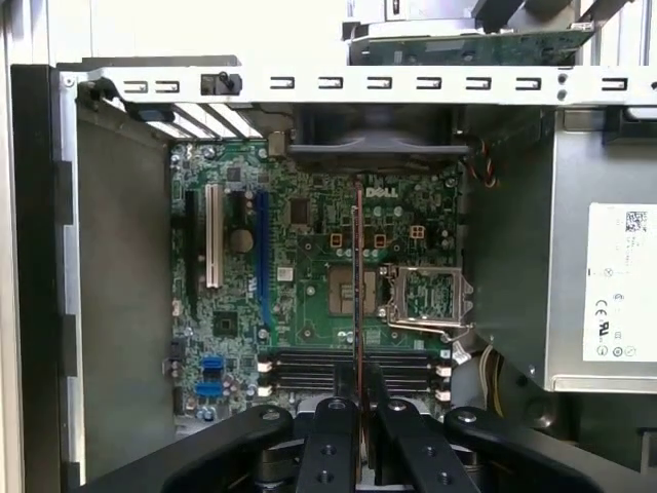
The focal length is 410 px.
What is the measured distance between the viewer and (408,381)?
0.345 metres

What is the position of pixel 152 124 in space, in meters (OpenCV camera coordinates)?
(-0.132, -0.094, 0.300)

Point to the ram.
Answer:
(358, 267)

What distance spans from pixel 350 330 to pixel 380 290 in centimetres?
4.3

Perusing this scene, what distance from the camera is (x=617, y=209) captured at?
19.6 cm

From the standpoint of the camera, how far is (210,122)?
29.0 cm

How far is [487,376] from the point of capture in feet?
1.147

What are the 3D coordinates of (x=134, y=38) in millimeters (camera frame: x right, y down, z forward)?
(-169, -185, 350)

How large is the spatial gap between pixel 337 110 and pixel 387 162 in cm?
5.7

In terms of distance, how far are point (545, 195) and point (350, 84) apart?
4.42 inches

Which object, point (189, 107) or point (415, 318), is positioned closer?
point (189, 107)

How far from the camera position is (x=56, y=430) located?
202 mm

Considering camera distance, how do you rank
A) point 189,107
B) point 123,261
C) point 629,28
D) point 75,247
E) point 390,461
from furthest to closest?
point 629,28 > point 123,261 > point 189,107 > point 75,247 > point 390,461

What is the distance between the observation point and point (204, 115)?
270 millimetres

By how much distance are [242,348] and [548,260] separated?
255 millimetres

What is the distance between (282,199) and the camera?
0.346 m

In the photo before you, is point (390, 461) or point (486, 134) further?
point (486, 134)

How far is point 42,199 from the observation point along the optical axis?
7.63 inches
